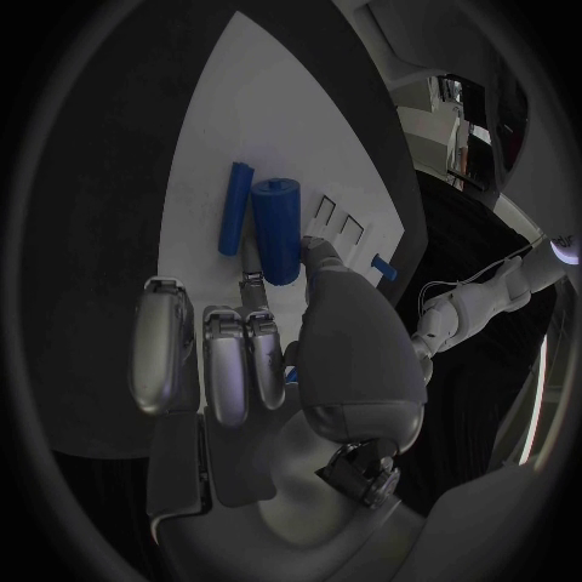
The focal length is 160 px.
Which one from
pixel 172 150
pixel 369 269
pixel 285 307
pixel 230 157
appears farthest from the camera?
pixel 369 269

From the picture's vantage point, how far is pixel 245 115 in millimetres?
84

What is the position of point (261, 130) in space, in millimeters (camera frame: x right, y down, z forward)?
(-18, -92, 95)

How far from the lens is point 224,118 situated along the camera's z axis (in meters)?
0.08

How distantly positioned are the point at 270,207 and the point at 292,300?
118 mm

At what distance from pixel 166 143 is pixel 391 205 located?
0.30m

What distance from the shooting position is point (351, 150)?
0.466 feet

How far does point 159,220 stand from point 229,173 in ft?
0.18

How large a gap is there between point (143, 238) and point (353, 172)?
203 millimetres

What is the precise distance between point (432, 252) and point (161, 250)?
1580 mm

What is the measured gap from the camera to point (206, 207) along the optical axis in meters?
0.10

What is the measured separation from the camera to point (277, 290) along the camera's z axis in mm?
179

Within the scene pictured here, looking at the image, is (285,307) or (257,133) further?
(285,307)

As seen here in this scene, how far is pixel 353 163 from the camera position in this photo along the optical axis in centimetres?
15.1

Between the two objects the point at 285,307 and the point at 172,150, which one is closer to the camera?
the point at 172,150

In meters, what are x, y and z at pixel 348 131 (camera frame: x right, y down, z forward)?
(0.063, -0.132, 0.130)

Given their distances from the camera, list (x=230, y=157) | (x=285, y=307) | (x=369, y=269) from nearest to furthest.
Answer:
(x=230, y=157), (x=285, y=307), (x=369, y=269)

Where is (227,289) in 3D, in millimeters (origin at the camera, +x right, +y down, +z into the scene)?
(-53, -1, 139)

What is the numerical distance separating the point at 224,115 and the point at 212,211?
54mm

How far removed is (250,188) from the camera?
104mm

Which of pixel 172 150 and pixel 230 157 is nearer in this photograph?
pixel 172 150

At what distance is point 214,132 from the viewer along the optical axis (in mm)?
80

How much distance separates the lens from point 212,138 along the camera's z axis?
8.2cm
